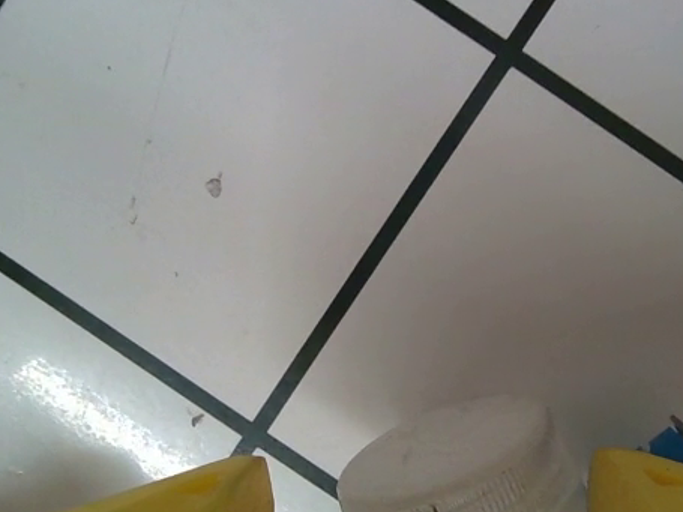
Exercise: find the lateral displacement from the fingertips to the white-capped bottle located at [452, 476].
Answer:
Probably 0.4 centimetres to the right.
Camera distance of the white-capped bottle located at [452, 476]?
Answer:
It's 8.8 centimetres away.
